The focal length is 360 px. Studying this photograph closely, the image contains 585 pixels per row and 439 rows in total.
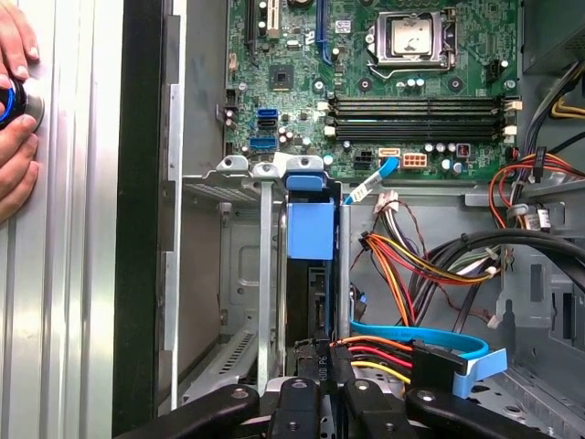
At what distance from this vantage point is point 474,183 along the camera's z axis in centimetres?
30.1

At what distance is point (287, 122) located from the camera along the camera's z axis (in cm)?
30.9

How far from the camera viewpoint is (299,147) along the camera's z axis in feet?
1.010

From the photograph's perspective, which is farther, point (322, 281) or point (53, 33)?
point (53, 33)

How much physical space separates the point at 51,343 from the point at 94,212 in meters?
0.132

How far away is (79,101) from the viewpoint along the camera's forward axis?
1.125 feet

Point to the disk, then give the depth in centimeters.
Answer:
[312,229], 16.7 centimeters

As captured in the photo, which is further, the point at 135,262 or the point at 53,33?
the point at 53,33

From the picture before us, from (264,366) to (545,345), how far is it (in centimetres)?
21.2

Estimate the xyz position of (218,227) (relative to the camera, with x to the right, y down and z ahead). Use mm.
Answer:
(-64, 3, 310)

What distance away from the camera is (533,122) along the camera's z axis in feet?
0.938

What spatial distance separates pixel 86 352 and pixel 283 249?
0.896 feet

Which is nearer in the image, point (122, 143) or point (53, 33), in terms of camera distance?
point (122, 143)

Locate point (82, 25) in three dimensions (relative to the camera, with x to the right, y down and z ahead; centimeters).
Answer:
(-20.1, -19.1, 34.3)

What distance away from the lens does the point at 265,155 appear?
0.309 meters

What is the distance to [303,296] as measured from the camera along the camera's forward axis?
17.1 cm

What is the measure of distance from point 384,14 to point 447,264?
213 millimetres

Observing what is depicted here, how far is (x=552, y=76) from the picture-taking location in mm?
301
